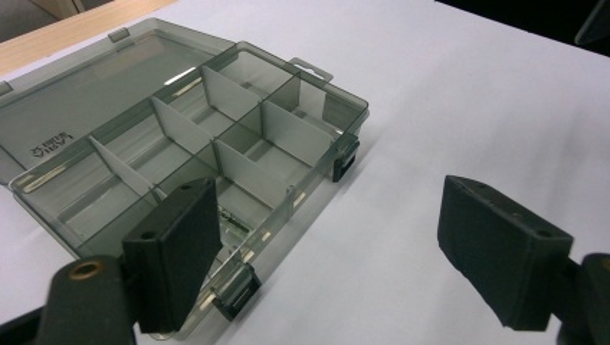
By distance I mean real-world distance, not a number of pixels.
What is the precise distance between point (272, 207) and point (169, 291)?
5.91 inches

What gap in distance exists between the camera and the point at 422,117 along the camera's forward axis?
28.8 centimetres

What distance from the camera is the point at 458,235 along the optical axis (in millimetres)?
87

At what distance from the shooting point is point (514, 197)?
0.790ft

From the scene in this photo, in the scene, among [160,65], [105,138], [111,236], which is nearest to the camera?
[111,236]

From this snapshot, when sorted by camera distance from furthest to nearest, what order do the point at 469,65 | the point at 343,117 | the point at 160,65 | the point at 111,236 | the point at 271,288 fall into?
the point at 469,65
the point at 160,65
the point at 343,117
the point at 271,288
the point at 111,236

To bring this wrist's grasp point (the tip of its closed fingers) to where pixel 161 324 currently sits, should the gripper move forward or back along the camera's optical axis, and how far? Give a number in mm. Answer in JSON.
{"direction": "back", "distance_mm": 46}

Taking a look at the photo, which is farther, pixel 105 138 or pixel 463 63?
pixel 463 63

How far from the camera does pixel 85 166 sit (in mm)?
216

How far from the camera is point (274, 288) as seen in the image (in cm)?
18.9

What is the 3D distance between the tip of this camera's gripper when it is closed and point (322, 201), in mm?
115

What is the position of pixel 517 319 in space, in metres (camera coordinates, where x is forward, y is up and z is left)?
(0.067, -0.032, -0.046)

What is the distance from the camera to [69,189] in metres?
0.22

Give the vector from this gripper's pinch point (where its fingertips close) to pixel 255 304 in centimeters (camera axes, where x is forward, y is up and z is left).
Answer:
(7.0, -7.0, 3.9)

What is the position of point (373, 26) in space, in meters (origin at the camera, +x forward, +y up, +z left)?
(0.379, 0.178, -0.083)

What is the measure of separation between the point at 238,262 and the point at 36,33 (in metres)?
0.40

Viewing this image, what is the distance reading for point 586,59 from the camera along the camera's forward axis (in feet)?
1.19

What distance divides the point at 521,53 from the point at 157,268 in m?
0.44

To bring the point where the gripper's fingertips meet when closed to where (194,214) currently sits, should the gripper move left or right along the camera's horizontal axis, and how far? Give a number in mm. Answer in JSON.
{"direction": "left", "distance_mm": 37}

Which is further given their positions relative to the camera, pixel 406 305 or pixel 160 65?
pixel 160 65

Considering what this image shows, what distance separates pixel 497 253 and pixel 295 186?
0.400ft

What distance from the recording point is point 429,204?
0.23m

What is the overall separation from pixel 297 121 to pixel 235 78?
11.3 cm

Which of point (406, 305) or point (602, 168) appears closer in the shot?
point (406, 305)

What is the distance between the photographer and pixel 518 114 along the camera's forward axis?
29.9 cm

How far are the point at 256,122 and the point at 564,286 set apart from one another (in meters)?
0.20

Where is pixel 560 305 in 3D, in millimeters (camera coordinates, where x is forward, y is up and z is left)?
(62, -27, -51)
